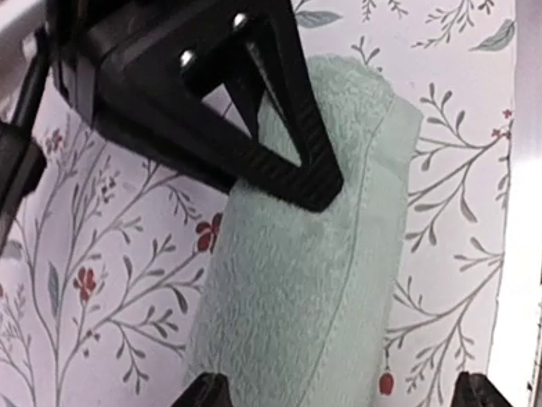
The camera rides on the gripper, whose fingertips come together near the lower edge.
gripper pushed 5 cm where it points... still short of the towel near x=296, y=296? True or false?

False

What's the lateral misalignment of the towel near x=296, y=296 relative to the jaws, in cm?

1.2 cm left

